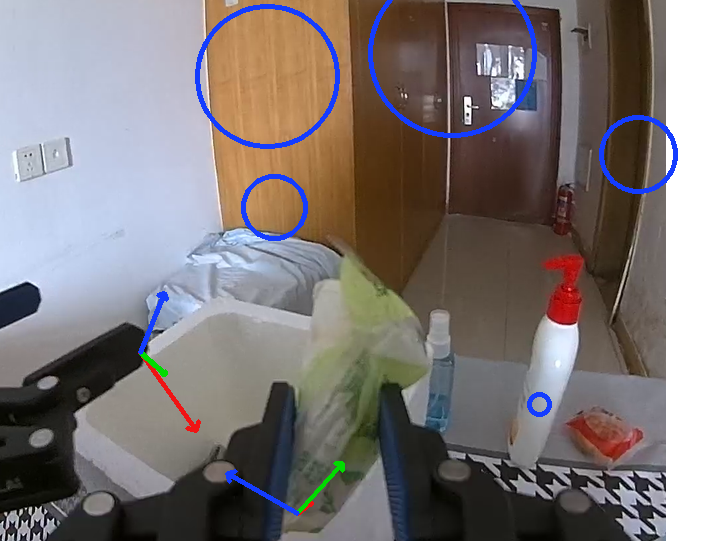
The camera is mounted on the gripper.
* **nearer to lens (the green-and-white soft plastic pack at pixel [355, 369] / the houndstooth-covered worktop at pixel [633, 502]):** The green-and-white soft plastic pack.
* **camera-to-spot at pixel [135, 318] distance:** 1.26 m.
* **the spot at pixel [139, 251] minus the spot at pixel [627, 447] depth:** 0.96 m.
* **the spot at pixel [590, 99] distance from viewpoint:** 2.49 m.
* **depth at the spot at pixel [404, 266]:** 2.28 m.
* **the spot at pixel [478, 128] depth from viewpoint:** 3.35 m.
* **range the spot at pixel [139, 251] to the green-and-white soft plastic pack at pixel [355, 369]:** 1.32 m.
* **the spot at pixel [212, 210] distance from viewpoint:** 1.58 m.
